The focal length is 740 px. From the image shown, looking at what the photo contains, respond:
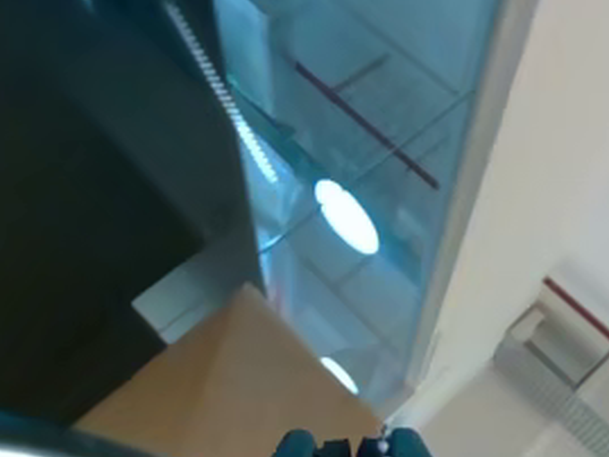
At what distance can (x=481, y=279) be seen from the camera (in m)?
2.01

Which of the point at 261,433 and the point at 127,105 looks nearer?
the point at 127,105

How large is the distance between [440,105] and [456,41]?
0.508 ft

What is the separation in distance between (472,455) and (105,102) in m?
3.18

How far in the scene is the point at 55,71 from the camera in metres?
0.63

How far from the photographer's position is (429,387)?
273.8cm

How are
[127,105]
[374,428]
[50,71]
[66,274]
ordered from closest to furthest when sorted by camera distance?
1. [50,71]
2. [127,105]
3. [66,274]
4. [374,428]

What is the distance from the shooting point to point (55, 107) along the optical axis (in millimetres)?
661

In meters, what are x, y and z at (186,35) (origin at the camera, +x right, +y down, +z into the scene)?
(-0.111, -0.185, 0.707)

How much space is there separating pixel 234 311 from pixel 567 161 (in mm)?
1091

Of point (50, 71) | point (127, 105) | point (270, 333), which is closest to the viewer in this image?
point (50, 71)

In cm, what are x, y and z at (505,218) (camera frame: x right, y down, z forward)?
(48.0, -2.5, 171.9)

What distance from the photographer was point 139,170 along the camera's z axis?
805mm

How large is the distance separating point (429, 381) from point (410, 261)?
0.96 m

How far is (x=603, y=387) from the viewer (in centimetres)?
331.8

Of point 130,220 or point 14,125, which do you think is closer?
point 14,125

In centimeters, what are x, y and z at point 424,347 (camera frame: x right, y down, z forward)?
(35.4, 34.6, 214.6)

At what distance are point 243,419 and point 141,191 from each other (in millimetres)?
316

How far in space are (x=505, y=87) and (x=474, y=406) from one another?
2698mm

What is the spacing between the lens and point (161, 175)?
32.92 inches

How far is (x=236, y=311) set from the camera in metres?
1.00

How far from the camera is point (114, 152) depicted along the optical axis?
2.481 ft

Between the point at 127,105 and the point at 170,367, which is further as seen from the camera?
the point at 170,367
